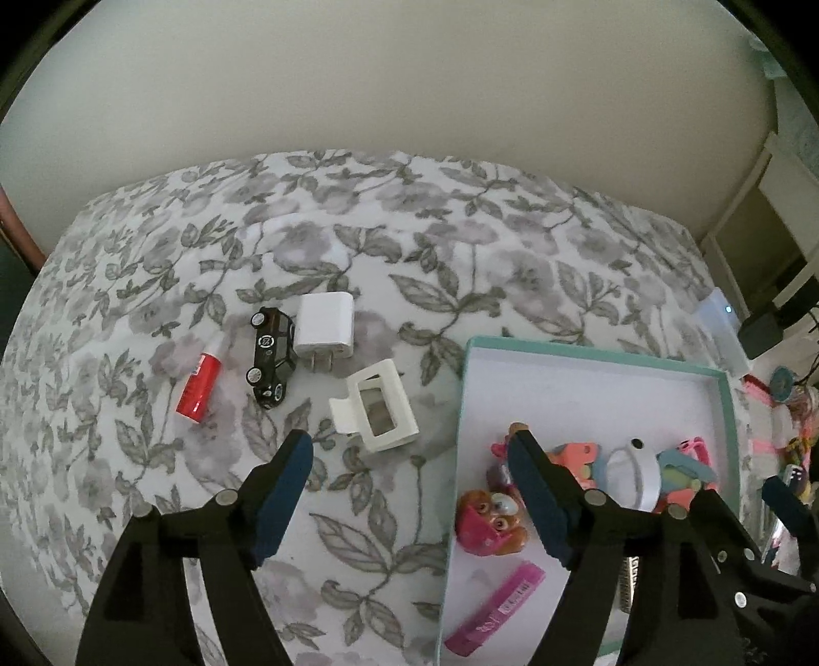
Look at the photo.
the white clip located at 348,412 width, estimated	47 millimetres
